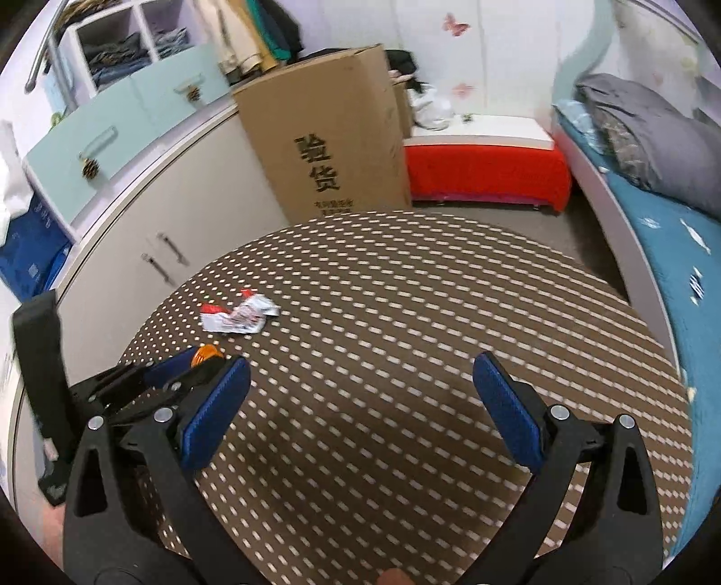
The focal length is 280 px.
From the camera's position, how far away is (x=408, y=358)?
0.170 metres

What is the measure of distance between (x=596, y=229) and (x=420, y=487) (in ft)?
4.861

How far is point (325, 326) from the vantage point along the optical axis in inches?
7.84

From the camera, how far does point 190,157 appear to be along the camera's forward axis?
61.8cm

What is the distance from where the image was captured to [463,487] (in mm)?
111

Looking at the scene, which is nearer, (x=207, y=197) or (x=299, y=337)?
(x=299, y=337)

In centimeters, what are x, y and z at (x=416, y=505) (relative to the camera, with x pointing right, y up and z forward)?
(2.9, -12.3, 11.1)

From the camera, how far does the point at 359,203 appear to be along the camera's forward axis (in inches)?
37.79

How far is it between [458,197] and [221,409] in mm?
1313

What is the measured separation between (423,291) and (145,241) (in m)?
0.666

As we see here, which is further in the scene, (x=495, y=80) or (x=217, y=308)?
(x=495, y=80)

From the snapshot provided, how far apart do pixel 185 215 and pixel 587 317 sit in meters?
0.832

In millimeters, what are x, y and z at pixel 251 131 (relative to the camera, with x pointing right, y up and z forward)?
(-370, 489, 781)

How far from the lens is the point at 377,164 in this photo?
0.829 meters

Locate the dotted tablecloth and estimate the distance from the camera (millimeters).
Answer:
(405, 293), 203 millimeters

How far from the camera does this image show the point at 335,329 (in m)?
0.197

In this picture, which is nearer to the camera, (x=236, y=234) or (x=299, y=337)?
(x=299, y=337)

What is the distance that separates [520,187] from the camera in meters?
1.073
